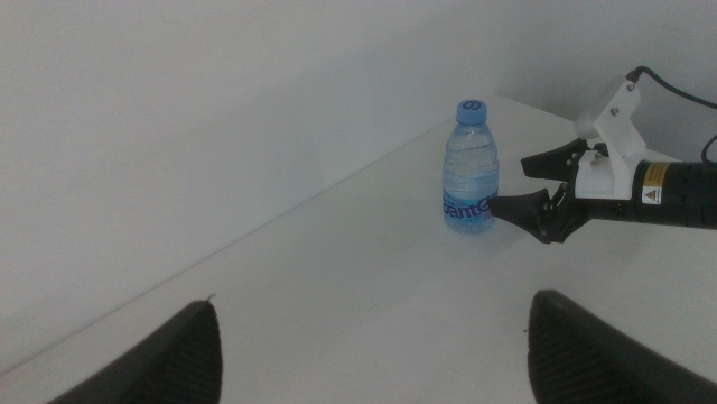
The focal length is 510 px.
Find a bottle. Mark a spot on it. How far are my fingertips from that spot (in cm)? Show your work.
Where the fingertips would meet: at (379, 326), depth ≈ 11.9 cm
Bottle: at (472, 152), depth ≈ 54.3 cm
Forward = object depth - fingertip depth = 54.3 - 11.9 = 42.4 cm
Right of the fingertips ≈ 11.2 cm
Down from the fingertips ≈ -8.5 cm
Total distance = √(forward² + right² + down²) = √(42.4² + 11.2² + (-8.5)²) = 44.7 cm
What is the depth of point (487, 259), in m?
0.583
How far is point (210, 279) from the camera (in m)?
0.628
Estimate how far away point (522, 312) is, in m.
0.521
